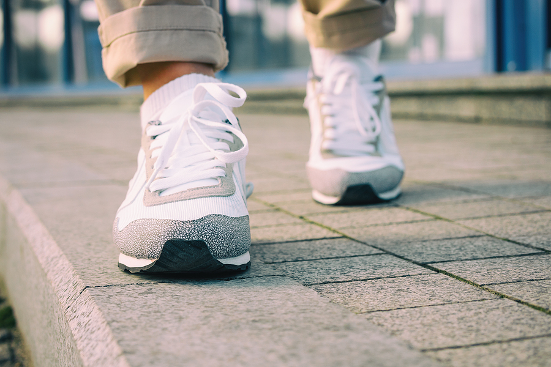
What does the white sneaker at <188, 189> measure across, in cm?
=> 8.9 centimetres
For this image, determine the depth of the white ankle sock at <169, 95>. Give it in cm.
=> 76.9 centimetres
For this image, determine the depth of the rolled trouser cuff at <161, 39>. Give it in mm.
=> 762 millimetres
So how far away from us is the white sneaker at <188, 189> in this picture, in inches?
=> 27.6 inches
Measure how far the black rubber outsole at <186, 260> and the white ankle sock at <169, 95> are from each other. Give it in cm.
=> 17.1 centimetres
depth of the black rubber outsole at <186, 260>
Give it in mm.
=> 663 millimetres
